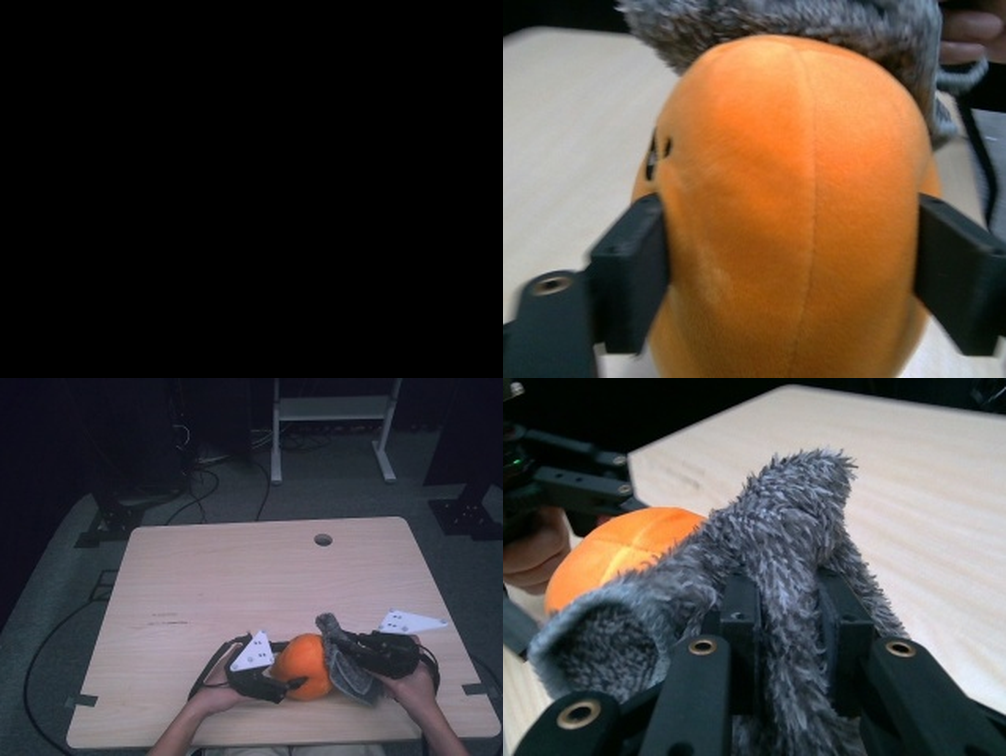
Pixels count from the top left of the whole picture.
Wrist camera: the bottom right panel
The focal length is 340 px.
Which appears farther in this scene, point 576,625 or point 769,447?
point 769,447

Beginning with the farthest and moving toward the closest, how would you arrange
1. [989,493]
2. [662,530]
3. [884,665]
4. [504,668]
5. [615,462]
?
[989,493] > [504,668] > [615,462] > [662,530] > [884,665]

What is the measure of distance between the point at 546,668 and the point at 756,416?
22.34 inches

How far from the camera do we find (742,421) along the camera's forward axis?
57.5 centimetres

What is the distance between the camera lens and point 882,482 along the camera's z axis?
1.205 feet

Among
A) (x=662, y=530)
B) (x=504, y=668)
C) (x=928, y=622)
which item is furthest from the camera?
(x=504, y=668)

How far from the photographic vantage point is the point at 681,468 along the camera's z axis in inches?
18.80

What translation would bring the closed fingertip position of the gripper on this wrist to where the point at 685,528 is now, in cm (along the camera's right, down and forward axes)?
(-3.2, -2.1, 1.6)

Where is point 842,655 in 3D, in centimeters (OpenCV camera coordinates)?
(1.9, 1.9, 7.4)

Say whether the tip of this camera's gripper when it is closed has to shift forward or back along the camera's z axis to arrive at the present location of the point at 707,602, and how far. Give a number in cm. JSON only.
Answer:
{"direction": "back", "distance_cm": 2.3}

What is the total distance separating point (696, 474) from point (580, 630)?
387 mm

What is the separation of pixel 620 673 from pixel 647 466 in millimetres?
461

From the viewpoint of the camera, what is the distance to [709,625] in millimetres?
82

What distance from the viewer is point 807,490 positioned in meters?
0.096

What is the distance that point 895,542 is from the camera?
0.969ft

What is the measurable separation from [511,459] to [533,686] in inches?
6.46

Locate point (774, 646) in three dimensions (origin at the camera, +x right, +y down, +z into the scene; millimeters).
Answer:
(5, 18, 80)

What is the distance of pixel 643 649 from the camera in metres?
0.092

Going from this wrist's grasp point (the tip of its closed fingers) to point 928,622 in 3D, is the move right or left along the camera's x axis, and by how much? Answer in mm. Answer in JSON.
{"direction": "right", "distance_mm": 110}

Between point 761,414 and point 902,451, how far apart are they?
0.267 m

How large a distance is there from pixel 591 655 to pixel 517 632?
0.056m

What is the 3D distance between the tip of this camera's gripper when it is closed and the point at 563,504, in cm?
12.9

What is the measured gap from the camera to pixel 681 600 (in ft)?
0.288

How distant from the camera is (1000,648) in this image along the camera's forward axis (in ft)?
0.691

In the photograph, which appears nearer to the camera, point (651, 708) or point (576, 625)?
point (651, 708)

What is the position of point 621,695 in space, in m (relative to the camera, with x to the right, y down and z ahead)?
(-0.036, 0.034, 0.091)

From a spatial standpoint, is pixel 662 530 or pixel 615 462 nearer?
pixel 662 530
